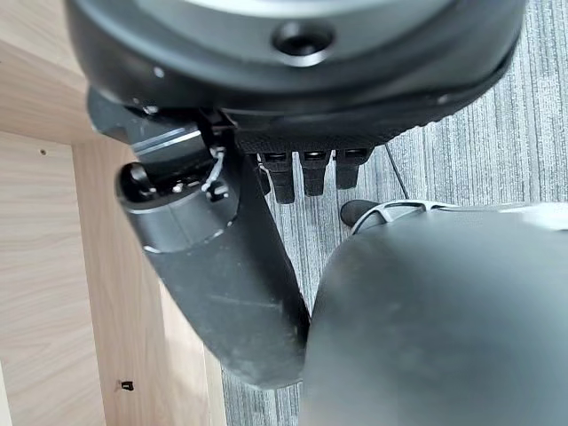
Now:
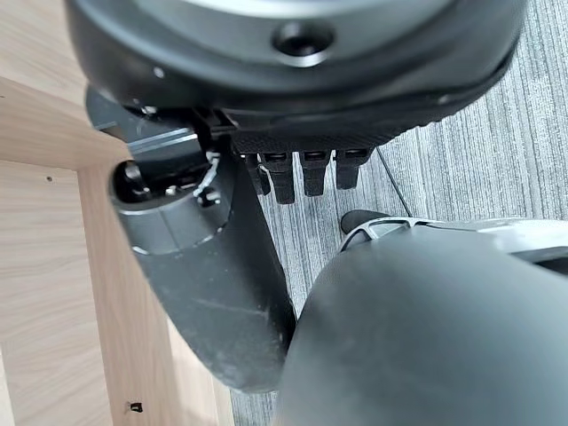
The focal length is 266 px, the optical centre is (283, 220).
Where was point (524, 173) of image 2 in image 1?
[526, 171]
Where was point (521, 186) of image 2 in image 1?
[521, 184]
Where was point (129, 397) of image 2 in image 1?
[120, 375]
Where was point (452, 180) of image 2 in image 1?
[454, 174]
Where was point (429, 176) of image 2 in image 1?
[431, 169]
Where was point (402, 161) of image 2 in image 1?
[406, 153]
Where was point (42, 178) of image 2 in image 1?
[35, 151]
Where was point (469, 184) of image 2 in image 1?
[470, 179]
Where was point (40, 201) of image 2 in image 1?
[33, 175]
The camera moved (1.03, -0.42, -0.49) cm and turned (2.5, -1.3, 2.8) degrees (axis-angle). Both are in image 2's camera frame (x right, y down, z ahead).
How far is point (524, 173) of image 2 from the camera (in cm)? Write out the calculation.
Same point in image 1: (526, 171)
Lens distortion: small
With the camera's turn undone = (526, 171) rotated by (-2.5, 1.3, -2.8) degrees = (533, 170)
Parallax in x = 533 − 524 = 9 px, too small to triangulate
Depth by eye ≈ 47.5 cm
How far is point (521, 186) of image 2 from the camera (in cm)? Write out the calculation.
Same point in image 1: (521, 184)
Lens distortion: small
With the camera's turn undone = (521, 184) rotated by (-2.5, 1.3, -2.8) degrees = (529, 183)
Parallax in x = 529 − 521 = 8 px, too small to triangulate
Depth by eye ≈ 47.7 cm
